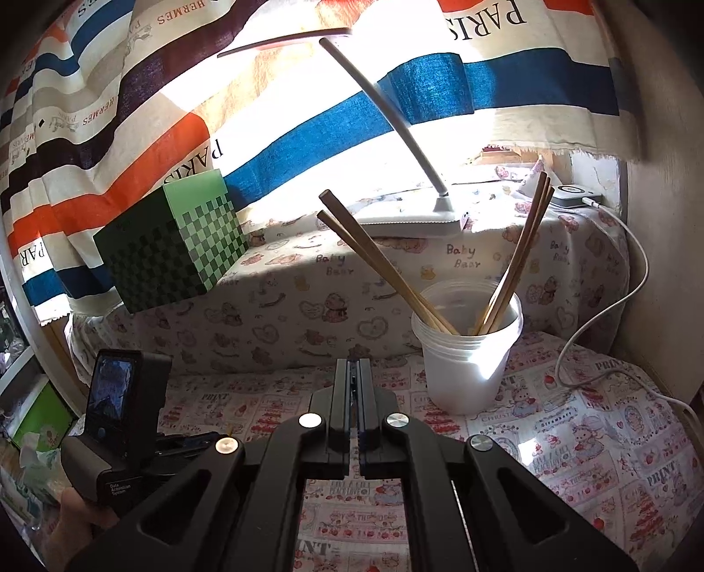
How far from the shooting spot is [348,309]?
297mm

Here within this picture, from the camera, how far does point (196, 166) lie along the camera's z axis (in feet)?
1.130

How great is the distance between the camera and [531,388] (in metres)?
0.218

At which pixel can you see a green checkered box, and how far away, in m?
(172,255), 0.248 m

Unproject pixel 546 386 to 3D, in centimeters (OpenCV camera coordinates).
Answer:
(19.5, 8.9, 20.9)

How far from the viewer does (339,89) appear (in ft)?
0.864

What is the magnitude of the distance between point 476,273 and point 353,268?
0.423ft

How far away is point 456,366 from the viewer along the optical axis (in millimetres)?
194

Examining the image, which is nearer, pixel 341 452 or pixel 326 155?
pixel 341 452

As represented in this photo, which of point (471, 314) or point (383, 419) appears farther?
point (471, 314)

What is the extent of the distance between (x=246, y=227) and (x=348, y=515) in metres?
0.380

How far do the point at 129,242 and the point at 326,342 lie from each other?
0.279 m

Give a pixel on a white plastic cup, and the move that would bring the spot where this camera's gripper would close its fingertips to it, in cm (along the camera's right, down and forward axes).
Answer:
[469, 352], offset (8.3, 0.4, 5.1)

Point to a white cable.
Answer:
(574, 337)

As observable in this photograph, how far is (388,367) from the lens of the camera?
1.015ft

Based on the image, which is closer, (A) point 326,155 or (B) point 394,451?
(B) point 394,451

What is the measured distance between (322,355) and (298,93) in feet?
1.124

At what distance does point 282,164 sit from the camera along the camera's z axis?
0.330 meters

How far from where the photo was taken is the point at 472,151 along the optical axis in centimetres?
20.4

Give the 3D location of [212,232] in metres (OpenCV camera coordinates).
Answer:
(-0.172, -0.078, 0.295)

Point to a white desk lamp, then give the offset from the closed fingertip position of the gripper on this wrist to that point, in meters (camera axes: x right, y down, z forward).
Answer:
(414, 216), offset (0.059, -0.114, 0.120)
